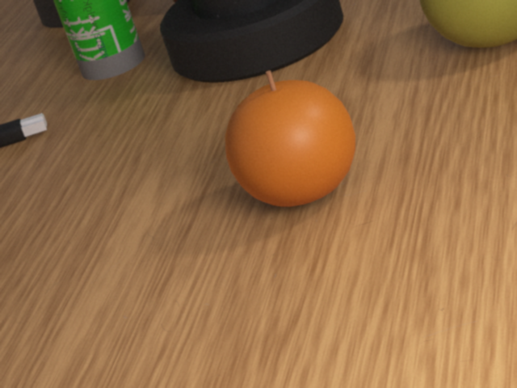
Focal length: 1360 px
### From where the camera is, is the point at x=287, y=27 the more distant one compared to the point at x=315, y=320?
Yes.

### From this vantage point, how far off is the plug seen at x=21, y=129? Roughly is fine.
882 mm.

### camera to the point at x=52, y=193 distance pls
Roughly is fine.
803 mm.

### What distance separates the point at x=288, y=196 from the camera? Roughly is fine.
679 mm.

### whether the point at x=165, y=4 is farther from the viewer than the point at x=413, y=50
Yes.

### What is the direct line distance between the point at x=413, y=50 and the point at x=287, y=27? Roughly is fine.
82 mm.

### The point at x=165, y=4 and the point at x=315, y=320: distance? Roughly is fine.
500 mm.

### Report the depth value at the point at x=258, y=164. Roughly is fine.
671 mm.

